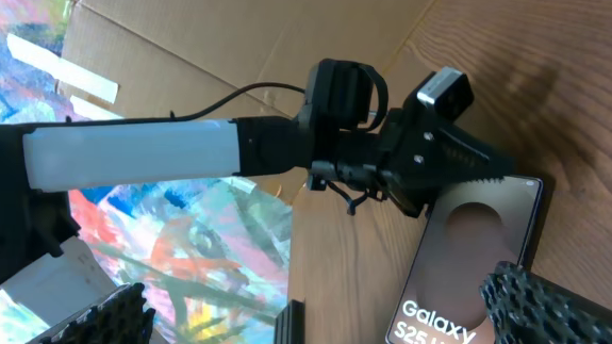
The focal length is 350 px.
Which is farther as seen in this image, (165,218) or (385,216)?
(165,218)

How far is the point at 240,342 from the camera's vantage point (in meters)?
1.251

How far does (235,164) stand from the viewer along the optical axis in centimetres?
31.9

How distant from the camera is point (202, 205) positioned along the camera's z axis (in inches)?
36.93

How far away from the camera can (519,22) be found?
1.259ft

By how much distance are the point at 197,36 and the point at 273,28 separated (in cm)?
16.1

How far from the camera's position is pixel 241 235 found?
988 millimetres

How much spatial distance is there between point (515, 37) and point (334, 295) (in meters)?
0.384

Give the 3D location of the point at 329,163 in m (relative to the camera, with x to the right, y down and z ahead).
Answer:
(0.022, -0.008, 0.330)

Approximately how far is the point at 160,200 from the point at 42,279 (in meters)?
0.674

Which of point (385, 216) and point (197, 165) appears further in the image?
point (385, 216)

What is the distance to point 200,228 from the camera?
38.58 inches

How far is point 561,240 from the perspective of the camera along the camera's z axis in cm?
23.6

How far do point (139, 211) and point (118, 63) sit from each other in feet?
1.328

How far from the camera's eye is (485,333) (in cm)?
24.3

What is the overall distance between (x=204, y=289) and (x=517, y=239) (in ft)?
3.401

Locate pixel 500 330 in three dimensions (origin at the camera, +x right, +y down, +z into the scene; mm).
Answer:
(49, 40, 86)

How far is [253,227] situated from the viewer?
97.0 centimetres

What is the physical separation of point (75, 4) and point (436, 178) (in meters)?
0.806

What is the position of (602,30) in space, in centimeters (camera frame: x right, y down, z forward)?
(24.1, -11.5, 28.3)

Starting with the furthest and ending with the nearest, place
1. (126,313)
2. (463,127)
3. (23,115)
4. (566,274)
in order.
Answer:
(23,115) > (463,127) > (566,274) > (126,313)

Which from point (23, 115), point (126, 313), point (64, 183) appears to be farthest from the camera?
point (23, 115)

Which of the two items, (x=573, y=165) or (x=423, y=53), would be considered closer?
(x=573, y=165)
